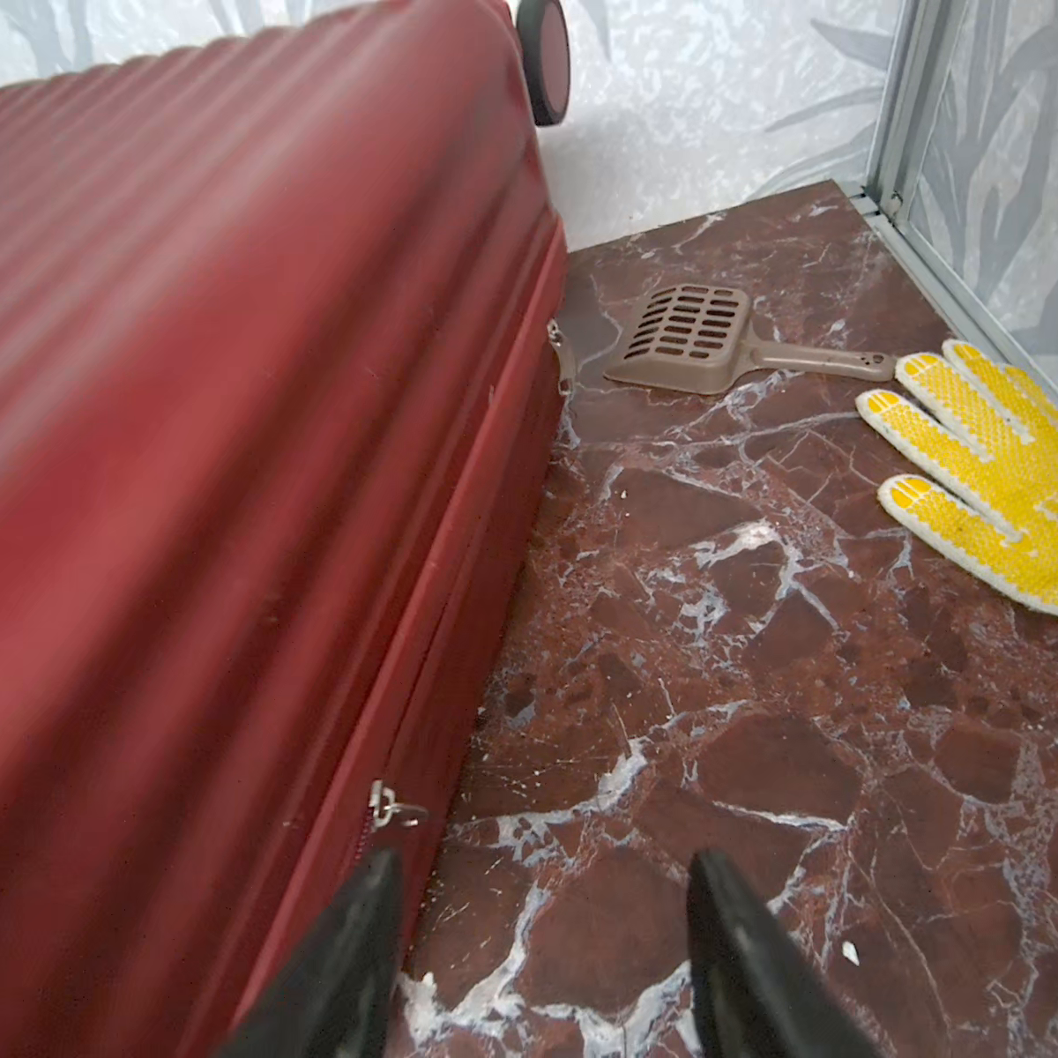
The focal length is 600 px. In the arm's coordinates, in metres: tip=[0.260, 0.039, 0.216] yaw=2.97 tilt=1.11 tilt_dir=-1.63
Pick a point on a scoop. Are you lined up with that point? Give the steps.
Scoop: pixel (693, 339)
Spot straight below the gripper: (651, 953)
Offset right in the image: about 0.068 m
Offset up in the image: about 0.346 m
Image right, in the arm's axes = (cos(yaw), sin(yaw)) = (cos(2.97), sin(2.97)) = (-0.985, 0.171)
Image up, in the arm's axes = (-sin(yaw), cos(yaw)) = (-0.171, -0.985)
Move = offset right * image right + offset up * image up = 0.068 * (-0.985, 0.171) + 0.346 * (-0.171, -0.985) = (-0.126, -0.329) m
New position = tip + move = (0.260, 0.039) + (-0.126, -0.329) = (0.134, -0.290) m
Length of the move = sqrt((-0.126)^2 + (-0.329)^2) = 0.352 m
Lined up (within 0.02 m)? 0.352 >= 0.02, so no
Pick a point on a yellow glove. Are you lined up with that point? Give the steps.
Yellow glove: pixel (1041, 512)
Spot straight below the gripper: (651, 953)
Offset right in the image: about 0.232 m
Offset up in the image: about 0.187 m
Image right, in the arm's axes = (cos(yaw), sin(yaw)) = (cos(2.97), sin(2.97)) = (-0.985, 0.171)
Image up, in the arm's axes = (-sin(yaw), cos(yaw)) = (-0.171, -0.985)
Move = offset right * image right + offset up * image up = 0.232 * (-0.985, 0.171) + 0.187 * (-0.171, -0.985) = (-0.260, -0.145) m
New position = tip + move = (0.260, 0.039) + (-0.260, -0.145) = (0.000, -0.106) m
Length of the move = sqrt((-0.260)^2 + (-0.145)^2) = 0.298 m
Lined up (within 0.02 m)? 0.298 >= 0.02, so no
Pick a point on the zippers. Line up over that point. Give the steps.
Zippers: pixel (390, 811)
Spot straight below the gripper: (651, 953)
Offset right in the image: about -0.072 m
Offset up in the image: about 0.031 m
Image right, in the arm's axes = (cos(yaw), sin(yaw)) = (cos(2.97), sin(2.97)) = (-0.985, 0.171)
Image up, in the arm's axes = (-sin(yaw), cos(yaw)) = (-0.171, -0.985)
Move = offset right * image right + offset up * image up = -0.072 * (-0.985, 0.171) + 0.031 * (-0.171, -0.985) = (0.066, -0.043) m
New position = tip + move = (0.260, 0.039) + (0.066, -0.043) = (0.326, -0.004) m
Length of the move = sqrt(0.066^2 + (-0.043)^2) = 0.079 m
Lined up to begin with (within 0.02 m)? 0.079 >= 0.02, so no
